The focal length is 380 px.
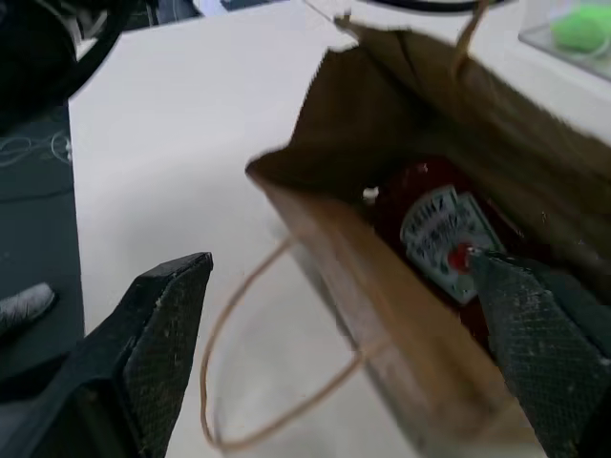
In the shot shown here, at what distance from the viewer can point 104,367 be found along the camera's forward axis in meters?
0.057

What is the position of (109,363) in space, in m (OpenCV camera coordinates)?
(-0.029, 0.020, 0.058)

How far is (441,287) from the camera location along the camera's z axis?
0.220 metres

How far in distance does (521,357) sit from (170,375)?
0.072 m

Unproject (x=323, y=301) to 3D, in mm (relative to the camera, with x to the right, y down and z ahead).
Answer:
(15, 46, 248)

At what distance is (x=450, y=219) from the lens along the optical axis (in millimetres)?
218

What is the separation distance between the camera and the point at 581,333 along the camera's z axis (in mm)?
62

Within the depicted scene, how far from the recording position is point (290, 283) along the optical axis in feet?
0.840

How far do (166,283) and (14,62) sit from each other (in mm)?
163

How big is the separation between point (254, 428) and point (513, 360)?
157mm

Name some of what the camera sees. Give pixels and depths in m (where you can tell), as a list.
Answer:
- small red white-labelled bottle [440, 235]: 0.221 m
- creased brown paper bag [368, 285]

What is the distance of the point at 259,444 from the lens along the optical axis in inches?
7.63

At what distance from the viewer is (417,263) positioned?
0.753 ft

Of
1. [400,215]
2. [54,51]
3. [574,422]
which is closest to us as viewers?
[574,422]

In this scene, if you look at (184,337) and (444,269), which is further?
(444,269)

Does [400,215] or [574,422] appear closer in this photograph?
[574,422]

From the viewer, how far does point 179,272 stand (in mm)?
80
